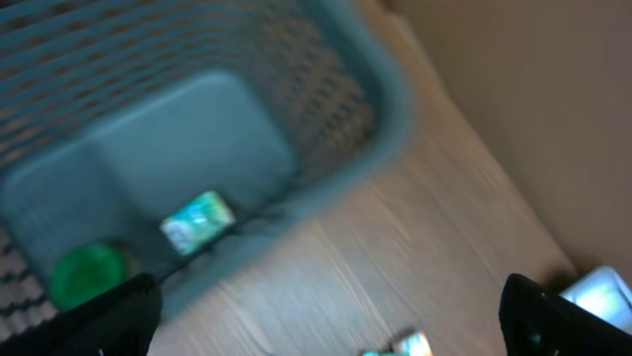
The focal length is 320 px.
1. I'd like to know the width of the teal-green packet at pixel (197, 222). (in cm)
Approximately 5.9 centimetres
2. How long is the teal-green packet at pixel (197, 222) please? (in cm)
Approximately 8.6 centimetres
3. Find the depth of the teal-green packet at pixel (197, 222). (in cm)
Approximately 42.7 centimetres
